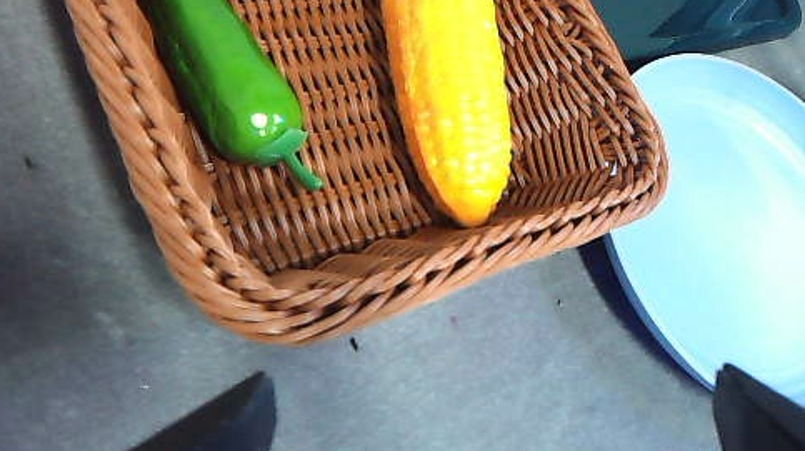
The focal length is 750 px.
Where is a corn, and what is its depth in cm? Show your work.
Pixel: (447, 57)
Endpoints: (390, 76), (504, 61)
Apparent size = sqrt((504 - 390)^2 + (76 - 61)^2) = 115 px
Real size: about 4.6 cm
Distance = focal length * real size / apparent size = 750 * 4.6 / 115 = 30.0 cm
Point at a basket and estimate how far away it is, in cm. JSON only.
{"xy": [154, 125], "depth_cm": 21.6}
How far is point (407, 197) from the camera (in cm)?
30.3
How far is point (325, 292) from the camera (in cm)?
21.2
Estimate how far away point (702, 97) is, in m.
0.43
